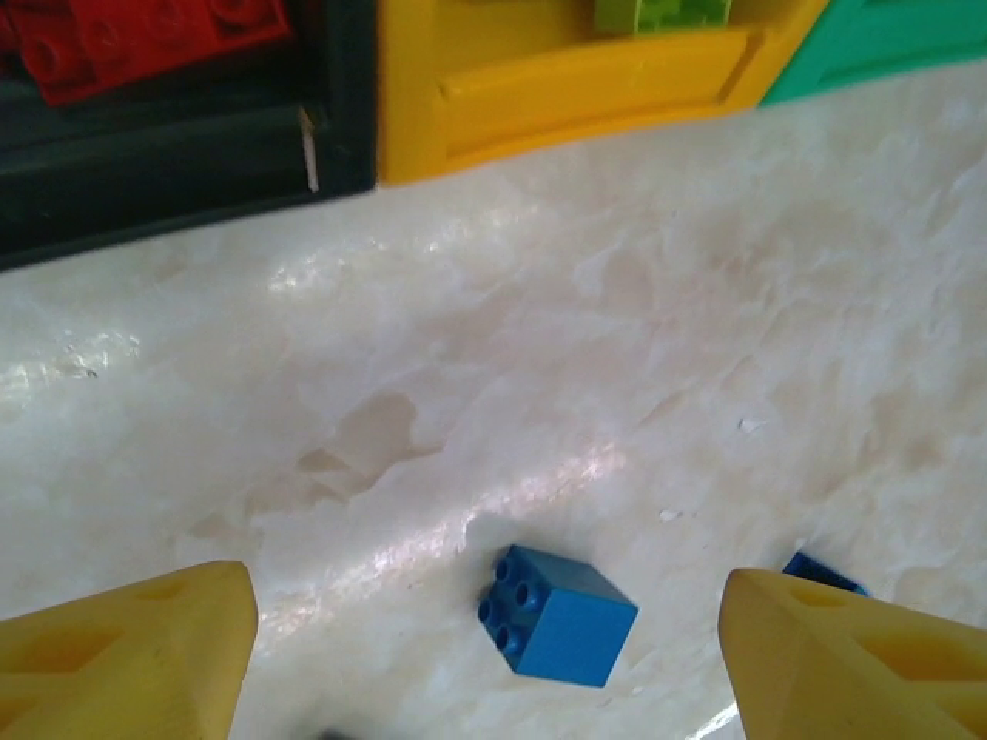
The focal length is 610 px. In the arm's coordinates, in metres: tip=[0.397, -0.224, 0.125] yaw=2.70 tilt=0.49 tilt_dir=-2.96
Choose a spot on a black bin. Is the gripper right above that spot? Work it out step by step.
Black bin: at (156, 185)
Where the gripper would land: (351, 428)
Gap right in the image ≈ -0.047 m
Gap up in the image ≈ 0.066 m
Image right, in the arm's axes = (cos(yaw), sin(yaw)) = (cos(2.70), sin(2.70)) = (-0.904, 0.427)
Image up, in the arm's axes = (-sin(yaw), cos(yaw)) = (-0.427, -0.904)
Move = gap right × image right + gap up × image up = -0.047 × (-0.904, 0.427) + 0.066 × (-0.427, -0.904) = (0.014, -0.080) m
Goal = tip + move = (0.397, -0.224) + (0.014, -0.080) = (0.411, -0.304) m
Distance to move = √(0.014² + (-0.080)²) = 0.081 m
Lined up (within 0.02 m)? 0.081 ≥ 0.02, so no
